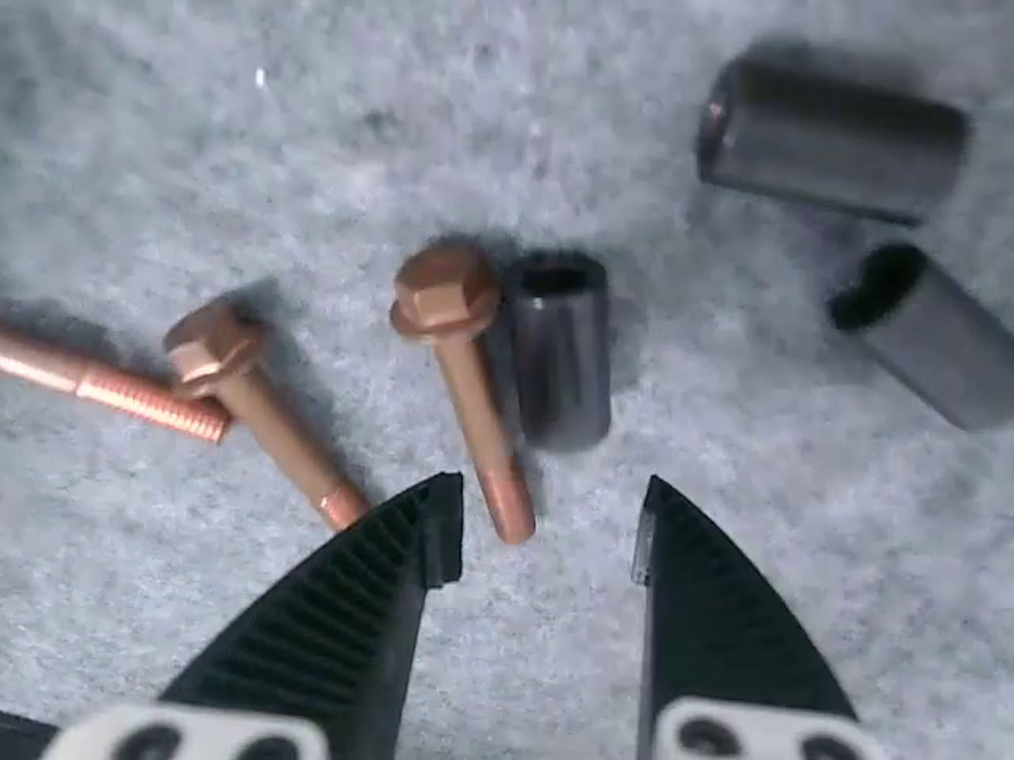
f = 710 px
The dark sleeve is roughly 17 millimetres across.
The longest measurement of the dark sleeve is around 38 millimetres.
